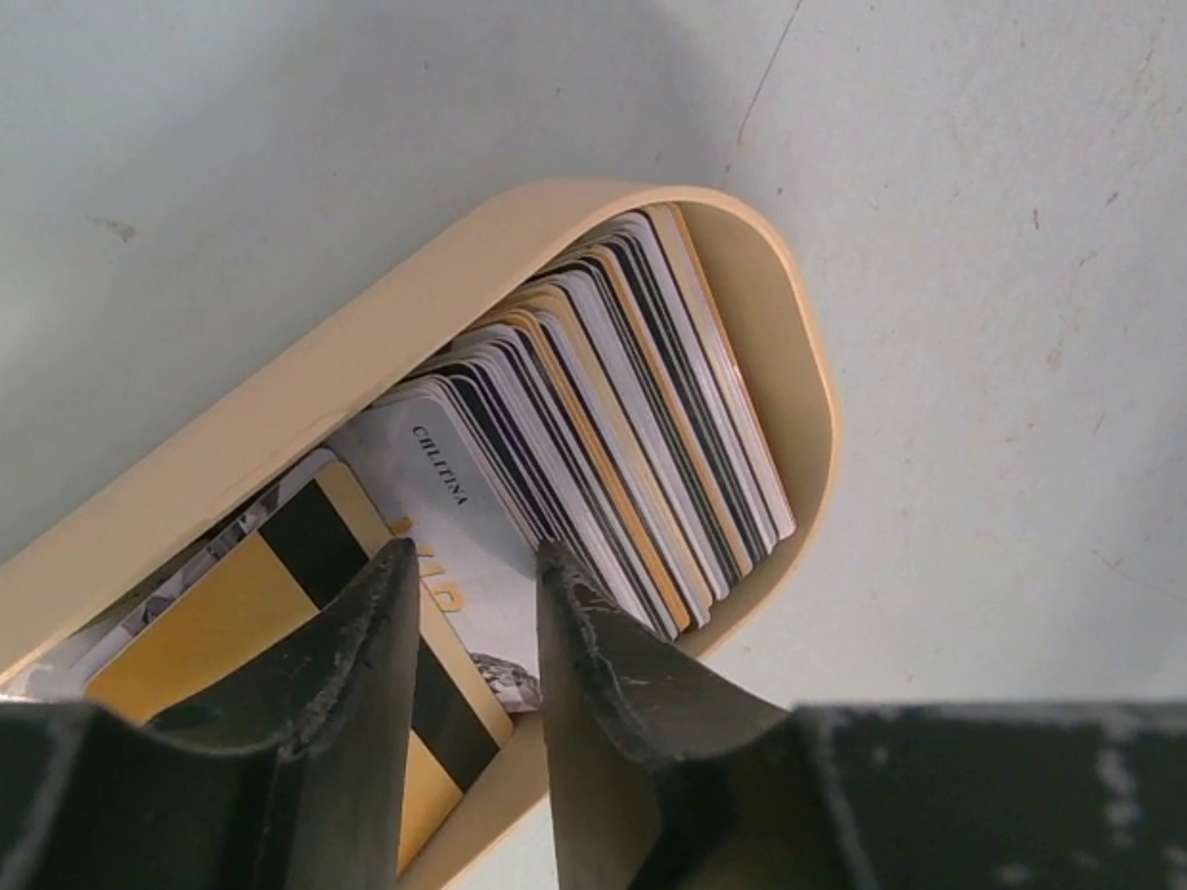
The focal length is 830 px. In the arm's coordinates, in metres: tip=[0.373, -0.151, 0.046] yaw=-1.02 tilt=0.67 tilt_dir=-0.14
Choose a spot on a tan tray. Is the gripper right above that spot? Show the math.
Tan tray: at (52, 588)
Going straight down, the gripper lands at: (474, 560)
Offset right in the image: about -0.068 m
Offset up in the image: about 0.008 m (measured in the arm's xy plane; from this camera angle, the point appears below the landing spot)
Image right, in the arm's axes = (cos(yaw), sin(yaw)) = (cos(-1.02), sin(-1.02)) = (0.523, -0.852)
Image up, in the arm's axes = (-sin(yaw), cos(yaw)) = (0.852, 0.523)
Move = offset right * image right + offset up * image up = -0.068 * (0.523, -0.852) + 0.008 * (0.852, 0.523) = (-0.029, 0.062) m
Goal = tip + move = (0.373, -0.151) + (-0.029, 0.062) = (0.344, -0.089) m
Length of the move = sqrt((-0.029)^2 + 0.062^2) = 0.068 m
Lined up (within 0.02 m)? 0.068 >= 0.02, so no
